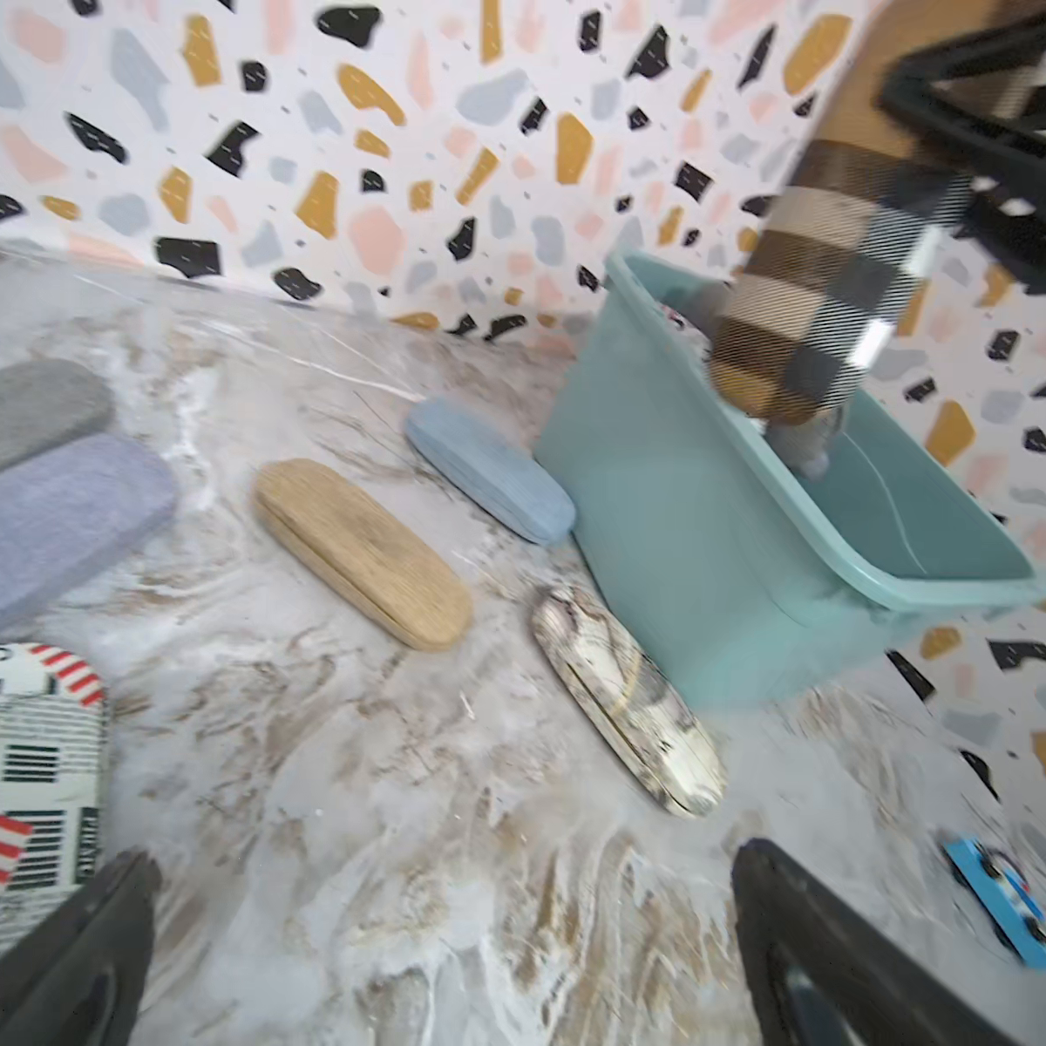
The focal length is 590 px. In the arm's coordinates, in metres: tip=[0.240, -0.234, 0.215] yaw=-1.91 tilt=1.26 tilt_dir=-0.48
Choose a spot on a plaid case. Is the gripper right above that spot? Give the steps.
Plaid case: at (866, 208)
Going straight down, the gripper lands at: (239, 1033)
Offset right in the picture: about 0.132 m
Offset up in the picture: about 0.202 m
Picture right, in the arm's axes = (cos(yaw), sin(yaw)) = (cos(-1.91), sin(-1.91)) = (-0.333, -0.943)
Picture up, in the arm's axes = (-sin(yaw), cos(yaw)) = (0.943, -0.333)
Move = offset right * picture right + offset up * picture up = 0.132 * (-0.333, -0.943) + 0.202 * (0.943, -0.333) = (0.147, -0.192) m
New position = tip + move = (0.240, -0.234) + (0.147, -0.192) = (0.387, -0.426) m
Distance to move = sqrt(0.147^2 + (-0.192)^2) = 0.242 m
Lined up (within 0.02 m)? 0.242 >= 0.02, so no
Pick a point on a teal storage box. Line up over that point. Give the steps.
Teal storage box: at (767, 575)
Going straight down, the gripper lands at: (239, 1033)
Offset right in the picture: about 0.230 m
Offset up in the picture: about 0.188 m
Picture right, in the arm's axes = (cos(yaw), sin(yaw)) = (cos(-1.91), sin(-1.91)) = (-0.333, -0.943)
Picture up, in the arm's axes = (-sin(yaw), cos(yaw)) = (0.943, -0.333)
Move = offset right * picture right + offset up * picture up = 0.230 * (-0.333, -0.943) + 0.188 * (0.943, -0.333) = (0.101, -0.279) m
New position = tip + move = (0.240, -0.234) + (0.101, -0.279) = (0.341, -0.513) m
Distance to move = sqrt(0.101^2 + (-0.279)^2) = 0.297 m
Lined up before the move (within 0.02 m)? 0.297 >= 0.02, so no
